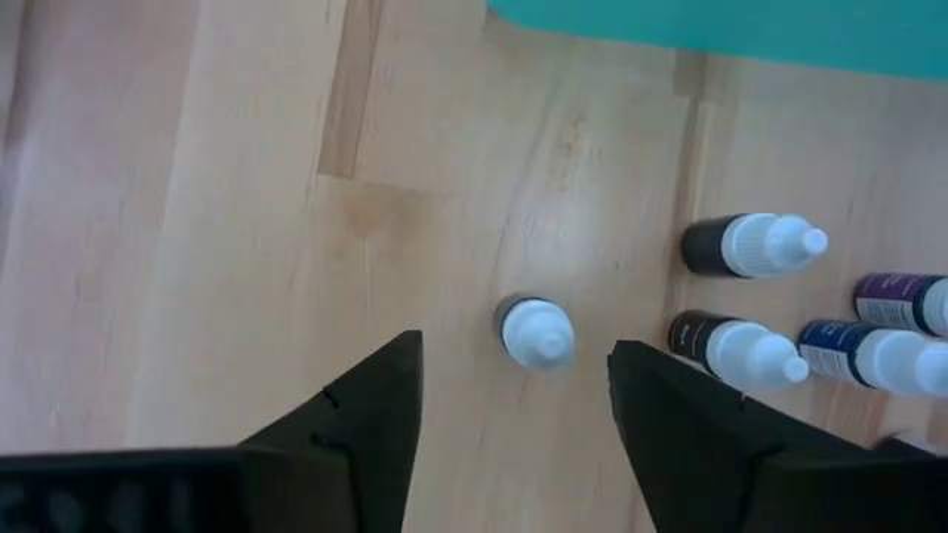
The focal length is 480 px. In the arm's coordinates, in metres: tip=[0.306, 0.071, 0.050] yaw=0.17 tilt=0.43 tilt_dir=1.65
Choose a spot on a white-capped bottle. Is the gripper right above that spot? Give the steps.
White-capped bottle: at (535, 329)
Spot straight below the gripper: (520, 353)
Gap right in the image ≈ 0.003 m
Gap up in the image ≈ 0.006 m
Image right, in the arm's axes = (cos(yaw), sin(yaw)) = (cos(0.17), sin(0.17)) = (0.986, 0.169)
Image up, in the arm's axes = (-sin(yaw), cos(yaw)) = (-0.169, 0.986)
Move = gap right × image right + gap up × image up = 0.003 × (0.986, 0.169) + 0.006 × (-0.169, 0.986) = (0.002, 0.006) m
New position = tip + move = (0.306, 0.071) + (0.002, 0.006) = (0.308, 0.077) m
Distance to move = √(0.002² + 0.006²) = 0.006 m
Lined up (within 0.02 m)? 0.006 < 0.02, so yes
